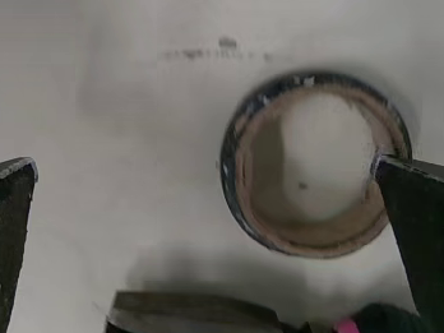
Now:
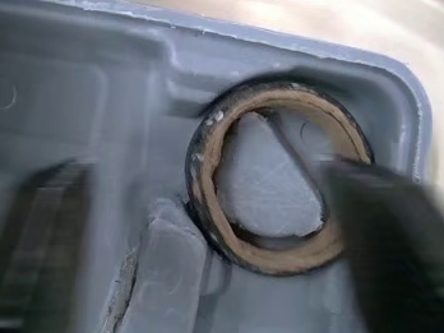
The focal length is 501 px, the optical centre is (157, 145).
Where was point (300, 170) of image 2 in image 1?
moved
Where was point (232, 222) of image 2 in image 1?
moved
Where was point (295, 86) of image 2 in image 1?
moved
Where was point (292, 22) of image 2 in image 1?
out of view
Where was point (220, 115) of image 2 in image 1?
moved
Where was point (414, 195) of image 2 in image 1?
on the gripper
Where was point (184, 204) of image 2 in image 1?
moved
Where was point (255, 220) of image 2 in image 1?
moved
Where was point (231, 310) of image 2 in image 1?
out of view
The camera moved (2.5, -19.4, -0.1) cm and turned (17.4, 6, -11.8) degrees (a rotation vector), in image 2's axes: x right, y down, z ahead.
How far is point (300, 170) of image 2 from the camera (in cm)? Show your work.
Match in image 1: it moved, so can't triangulate
Depth by eye: about 10.7 cm
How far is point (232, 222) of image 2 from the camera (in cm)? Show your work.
Match in image 1: it moved, so can't triangulate
Depth by eye: about 10.6 cm
